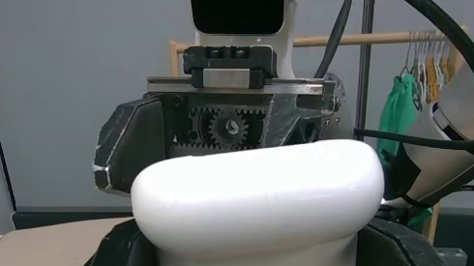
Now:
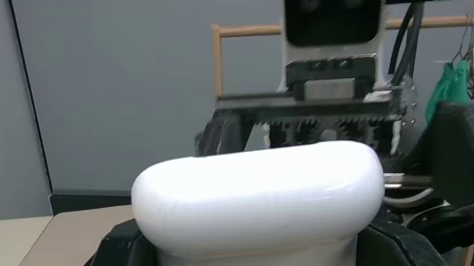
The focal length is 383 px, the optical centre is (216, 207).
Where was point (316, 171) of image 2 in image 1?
moved
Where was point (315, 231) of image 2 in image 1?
moved
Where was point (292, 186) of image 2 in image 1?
moved
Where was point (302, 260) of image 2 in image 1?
moved
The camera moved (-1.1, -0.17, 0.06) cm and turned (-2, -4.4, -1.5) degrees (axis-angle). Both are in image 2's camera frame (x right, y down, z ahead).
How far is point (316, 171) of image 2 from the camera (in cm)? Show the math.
Match in image 1: it moved, so can't triangulate
Depth by eye ≈ 7.5 cm
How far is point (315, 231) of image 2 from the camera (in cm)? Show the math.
Match in image 1: it moved, so can't triangulate
Depth by eye ≈ 7.7 cm
